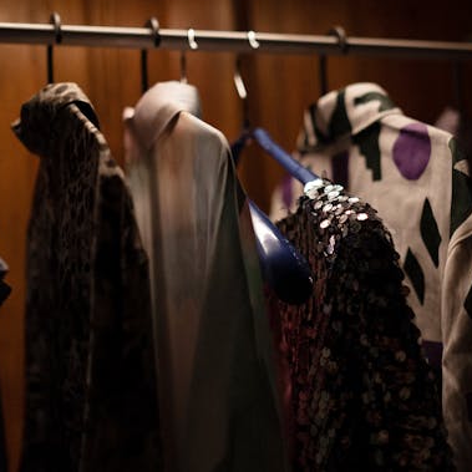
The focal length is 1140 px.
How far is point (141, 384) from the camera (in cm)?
92.7
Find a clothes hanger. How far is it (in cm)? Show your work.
Pixel: (269, 236)
Edge pixels: (249, 34), (292, 303)
Span in pixels = √((292 - 249)² + (303 - 34)²) = 272 px
Real span ≈ 23.2 cm
Depth = focal length · real span / span in pixels = 1140 · 23.2 / 272 = 97.2 cm
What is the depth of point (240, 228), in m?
0.99
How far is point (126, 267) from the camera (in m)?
0.94
